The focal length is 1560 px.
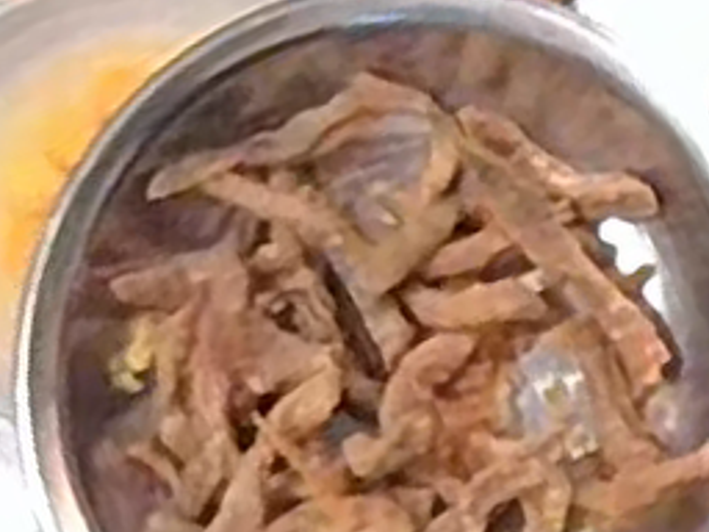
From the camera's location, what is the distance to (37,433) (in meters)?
0.38

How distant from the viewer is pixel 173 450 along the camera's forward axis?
0.39m

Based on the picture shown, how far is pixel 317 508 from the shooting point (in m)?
0.36

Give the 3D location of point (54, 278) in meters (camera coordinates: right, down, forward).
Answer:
(-0.070, 0.003, 0.384)

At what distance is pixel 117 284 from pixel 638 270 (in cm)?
12.7

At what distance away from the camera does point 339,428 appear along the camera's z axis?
38.6cm

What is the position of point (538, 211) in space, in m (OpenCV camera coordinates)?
(0.044, -0.013, 0.369)

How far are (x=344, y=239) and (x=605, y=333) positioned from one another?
2.62 inches

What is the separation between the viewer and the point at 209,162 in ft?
1.26

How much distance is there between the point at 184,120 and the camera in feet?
1.30

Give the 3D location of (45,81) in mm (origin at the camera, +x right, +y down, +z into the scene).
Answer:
(-98, -59, 519)

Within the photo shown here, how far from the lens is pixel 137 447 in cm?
38.8

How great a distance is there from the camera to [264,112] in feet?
1.31

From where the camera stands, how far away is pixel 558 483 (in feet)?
1.20
